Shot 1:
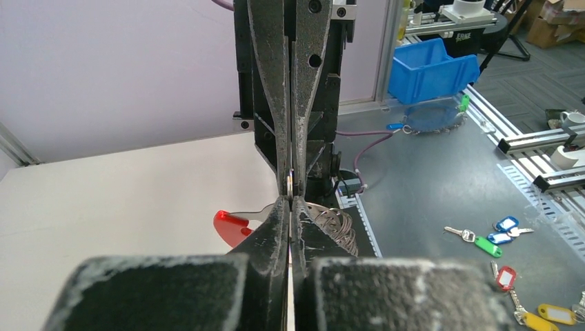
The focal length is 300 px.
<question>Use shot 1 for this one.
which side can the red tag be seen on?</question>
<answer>right</answer>
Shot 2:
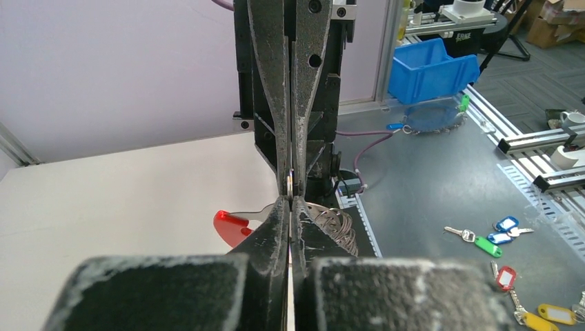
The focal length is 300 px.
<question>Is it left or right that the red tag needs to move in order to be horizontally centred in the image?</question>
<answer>left</answer>
